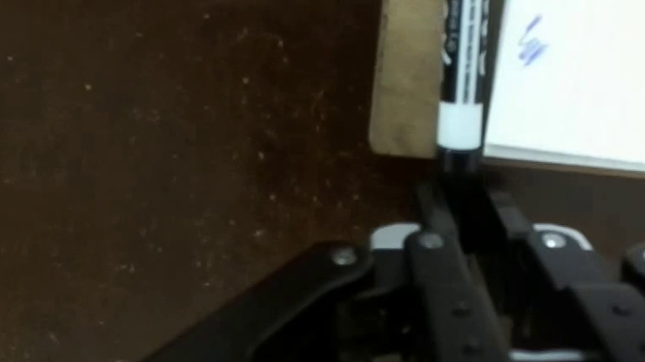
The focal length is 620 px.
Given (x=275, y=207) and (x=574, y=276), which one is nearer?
(x=574, y=276)

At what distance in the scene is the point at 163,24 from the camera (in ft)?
0.565

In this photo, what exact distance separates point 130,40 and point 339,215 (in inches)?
3.09

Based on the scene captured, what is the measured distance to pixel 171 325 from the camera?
194mm

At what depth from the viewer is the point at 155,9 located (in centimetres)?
17.1

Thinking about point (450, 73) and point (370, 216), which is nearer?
point (450, 73)

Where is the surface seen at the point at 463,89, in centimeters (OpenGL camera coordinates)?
(3.4, 2.2, -14.8)

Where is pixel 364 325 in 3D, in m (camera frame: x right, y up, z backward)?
(0.008, -0.028, -0.123)

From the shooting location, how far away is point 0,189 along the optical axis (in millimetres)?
183

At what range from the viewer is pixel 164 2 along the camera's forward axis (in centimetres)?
17.1

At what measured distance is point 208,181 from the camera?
7.22 inches

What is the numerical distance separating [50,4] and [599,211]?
172mm

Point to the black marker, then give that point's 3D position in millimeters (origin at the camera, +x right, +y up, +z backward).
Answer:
(467,6), at (34, 42, -144)

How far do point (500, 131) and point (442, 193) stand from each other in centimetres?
2.3

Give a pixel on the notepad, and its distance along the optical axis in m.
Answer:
(632, 31), 0.154 m

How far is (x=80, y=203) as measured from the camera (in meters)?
0.184

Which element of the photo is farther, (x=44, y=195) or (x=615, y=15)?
(x=44, y=195)

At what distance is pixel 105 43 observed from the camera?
0.568 ft

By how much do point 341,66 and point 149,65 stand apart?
5.4cm
